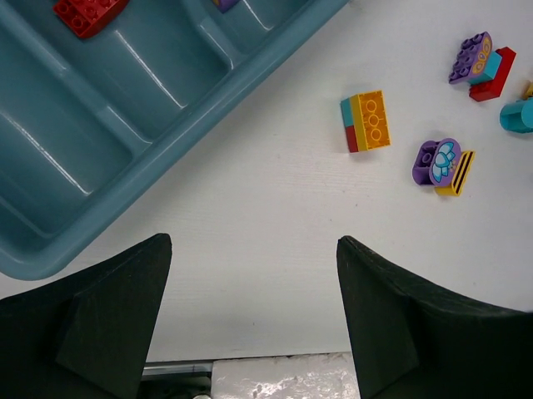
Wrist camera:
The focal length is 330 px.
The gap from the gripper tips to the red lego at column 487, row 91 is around 433 mm.
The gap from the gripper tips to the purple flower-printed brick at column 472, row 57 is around 426 mm.
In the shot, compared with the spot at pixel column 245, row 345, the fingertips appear higher.
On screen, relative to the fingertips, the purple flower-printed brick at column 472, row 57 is higher.
